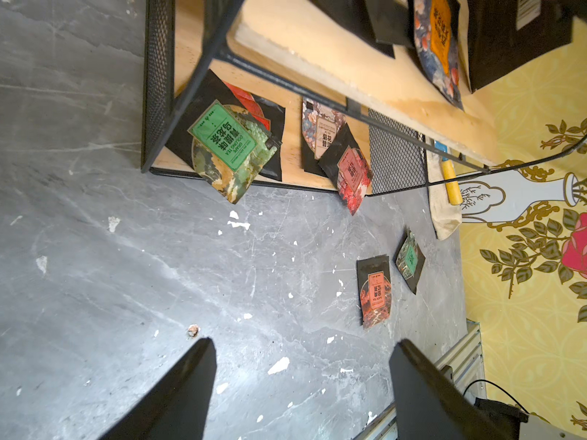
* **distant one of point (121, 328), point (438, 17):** point (121, 328)
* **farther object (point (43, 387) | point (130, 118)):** point (130, 118)
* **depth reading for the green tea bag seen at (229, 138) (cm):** 21.7
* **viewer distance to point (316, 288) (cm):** 30.6
